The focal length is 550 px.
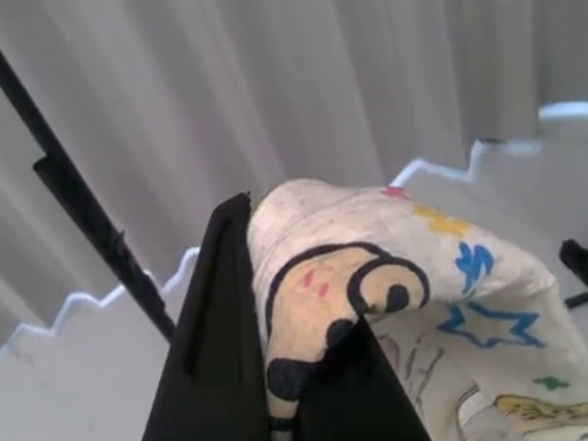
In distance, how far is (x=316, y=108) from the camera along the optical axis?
4.366 feet

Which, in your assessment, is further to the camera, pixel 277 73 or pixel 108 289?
pixel 108 289

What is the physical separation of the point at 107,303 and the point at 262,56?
0.80 m

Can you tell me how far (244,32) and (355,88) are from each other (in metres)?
0.29

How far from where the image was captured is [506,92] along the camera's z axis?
1.41 metres

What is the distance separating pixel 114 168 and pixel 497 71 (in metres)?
0.93

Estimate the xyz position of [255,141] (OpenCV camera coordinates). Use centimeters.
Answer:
(-9.4, -18.9, 132.5)

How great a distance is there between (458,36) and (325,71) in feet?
0.98

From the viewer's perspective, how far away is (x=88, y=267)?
145.3 centimetres

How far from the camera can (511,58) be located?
133.8 centimetres

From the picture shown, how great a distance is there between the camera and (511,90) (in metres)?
1.40

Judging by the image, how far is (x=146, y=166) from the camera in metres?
1.31

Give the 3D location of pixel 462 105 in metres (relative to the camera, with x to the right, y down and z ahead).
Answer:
(0.394, -0.273, 1.389)

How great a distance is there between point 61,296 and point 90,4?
0.83m

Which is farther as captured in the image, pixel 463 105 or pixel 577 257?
pixel 463 105

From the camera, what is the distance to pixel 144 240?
1425 millimetres

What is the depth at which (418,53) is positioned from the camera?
1291 mm

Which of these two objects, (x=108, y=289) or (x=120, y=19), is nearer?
(x=120, y=19)

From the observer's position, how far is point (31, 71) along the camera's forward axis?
3.563 feet

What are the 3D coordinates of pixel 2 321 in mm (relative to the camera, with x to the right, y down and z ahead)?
(-826, 290, 1452)

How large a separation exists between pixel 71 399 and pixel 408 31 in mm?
1168
